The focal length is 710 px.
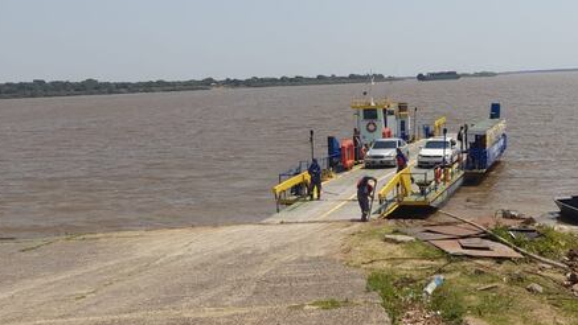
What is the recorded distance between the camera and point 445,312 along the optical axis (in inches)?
404

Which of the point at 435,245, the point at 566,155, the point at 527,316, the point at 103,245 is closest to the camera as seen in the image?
the point at 527,316

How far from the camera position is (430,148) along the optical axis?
103 feet

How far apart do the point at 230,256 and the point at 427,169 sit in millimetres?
15544

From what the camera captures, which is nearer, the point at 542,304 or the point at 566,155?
the point at 542,304

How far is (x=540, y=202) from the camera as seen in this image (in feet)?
93.8

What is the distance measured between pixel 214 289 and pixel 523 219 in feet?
30.3

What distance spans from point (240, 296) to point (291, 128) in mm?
59551

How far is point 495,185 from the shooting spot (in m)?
33.0

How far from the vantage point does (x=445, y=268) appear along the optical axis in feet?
41.4

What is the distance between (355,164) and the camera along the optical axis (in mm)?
32889

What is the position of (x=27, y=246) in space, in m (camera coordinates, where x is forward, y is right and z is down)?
(19.03, -6.58, 2.12)

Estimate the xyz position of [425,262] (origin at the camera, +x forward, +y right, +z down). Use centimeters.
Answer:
(1328, 257, 189)

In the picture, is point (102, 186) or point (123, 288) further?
point (102, 186)

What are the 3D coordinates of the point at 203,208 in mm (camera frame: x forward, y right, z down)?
(31618, -3677, 1972)

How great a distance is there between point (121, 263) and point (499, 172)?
25.9 meters

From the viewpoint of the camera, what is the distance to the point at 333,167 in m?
31.9

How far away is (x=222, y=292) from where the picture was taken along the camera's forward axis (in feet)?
41.0

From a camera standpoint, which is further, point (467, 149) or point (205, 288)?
point (467, 149)

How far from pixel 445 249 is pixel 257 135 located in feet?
171

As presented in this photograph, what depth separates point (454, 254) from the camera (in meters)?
13.6

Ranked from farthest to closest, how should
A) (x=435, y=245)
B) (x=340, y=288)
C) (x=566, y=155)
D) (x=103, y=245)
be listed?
1. (x=566, y=155)
2. (x=103, y=245)
3. (x=435, y=245)
4. (x=340, y=288)

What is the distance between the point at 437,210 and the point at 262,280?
37.3 feet
